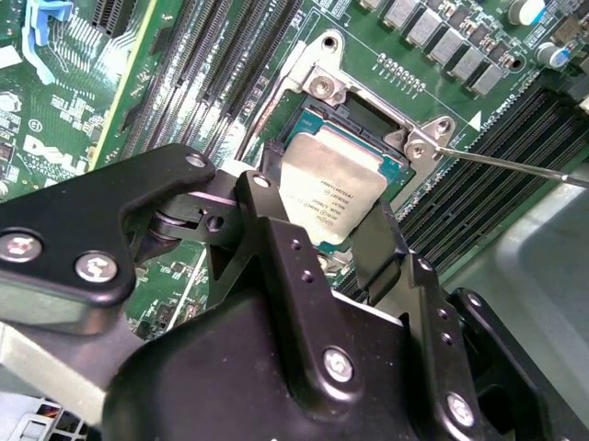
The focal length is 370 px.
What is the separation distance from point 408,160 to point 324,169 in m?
0.036

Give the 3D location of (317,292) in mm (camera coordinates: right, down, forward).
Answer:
(5, 15, 76)

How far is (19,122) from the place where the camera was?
0.144 meters

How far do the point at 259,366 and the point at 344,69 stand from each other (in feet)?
0.360

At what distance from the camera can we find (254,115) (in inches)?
5.57

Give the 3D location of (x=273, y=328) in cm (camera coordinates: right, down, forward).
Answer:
(-0.4, 2.1, 7.0)

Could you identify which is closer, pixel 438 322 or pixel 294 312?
pixel 294 312

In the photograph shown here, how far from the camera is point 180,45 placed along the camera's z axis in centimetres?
12.7

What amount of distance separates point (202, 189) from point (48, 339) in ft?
0.181

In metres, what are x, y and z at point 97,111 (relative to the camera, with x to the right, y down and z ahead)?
(-0.077, -0.042, 0.142)

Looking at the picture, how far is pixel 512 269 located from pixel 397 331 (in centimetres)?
10.7

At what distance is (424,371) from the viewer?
0.248 ft

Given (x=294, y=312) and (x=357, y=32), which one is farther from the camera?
(x=357, y=32)

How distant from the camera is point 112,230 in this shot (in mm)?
70

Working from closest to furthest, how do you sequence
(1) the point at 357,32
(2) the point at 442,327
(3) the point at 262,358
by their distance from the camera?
1. (3) the point at 262,358
2. (2) the point at 442,327
3. (1) the point at 357,32

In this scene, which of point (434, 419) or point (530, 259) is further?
point (530, 259)

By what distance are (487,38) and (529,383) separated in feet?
0.367

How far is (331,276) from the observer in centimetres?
18.6

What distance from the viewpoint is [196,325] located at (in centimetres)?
6.4

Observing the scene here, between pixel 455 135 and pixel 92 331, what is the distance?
0.467ft

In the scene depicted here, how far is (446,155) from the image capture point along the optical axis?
0.152 metres

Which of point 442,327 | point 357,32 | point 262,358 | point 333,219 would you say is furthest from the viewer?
point 333,219

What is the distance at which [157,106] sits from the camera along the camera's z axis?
0.138 metres
